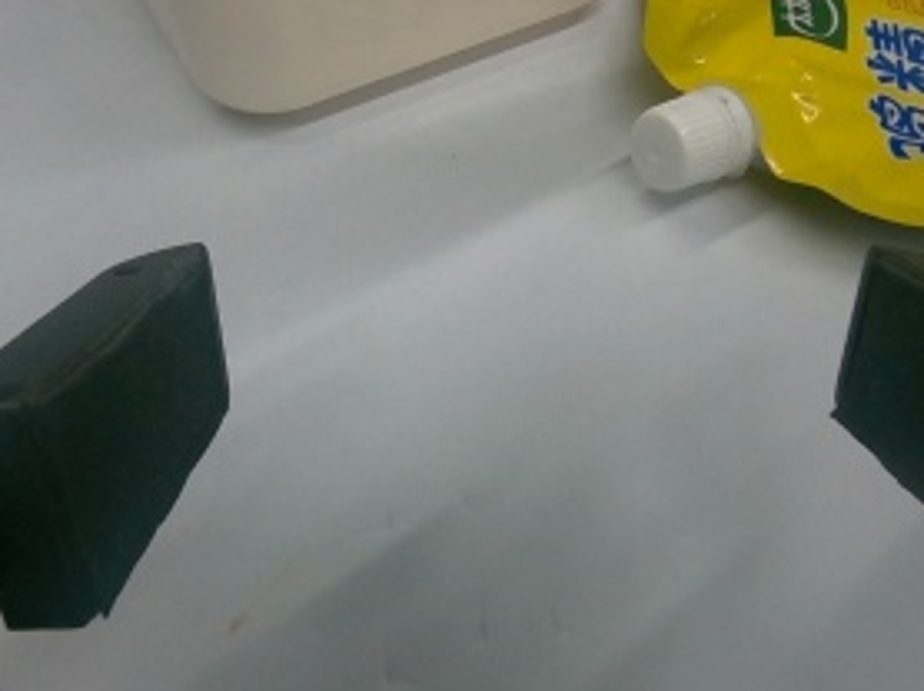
The breadth of the white ribbed cap is about 0.028 m.
